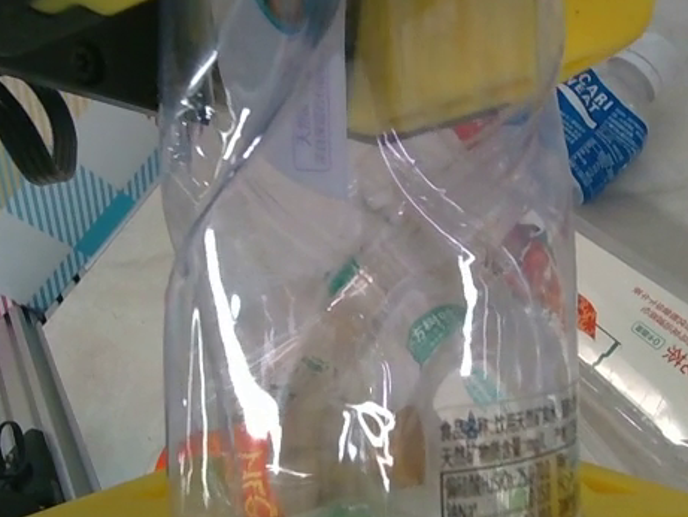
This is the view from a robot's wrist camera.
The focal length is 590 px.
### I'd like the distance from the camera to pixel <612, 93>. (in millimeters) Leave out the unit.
292

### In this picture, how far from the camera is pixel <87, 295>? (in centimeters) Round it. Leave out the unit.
60

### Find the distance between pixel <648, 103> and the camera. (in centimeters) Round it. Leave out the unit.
33

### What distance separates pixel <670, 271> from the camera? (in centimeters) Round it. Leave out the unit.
28

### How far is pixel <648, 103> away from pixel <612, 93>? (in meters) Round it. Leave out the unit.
0.06

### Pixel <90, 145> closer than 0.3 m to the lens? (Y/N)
N

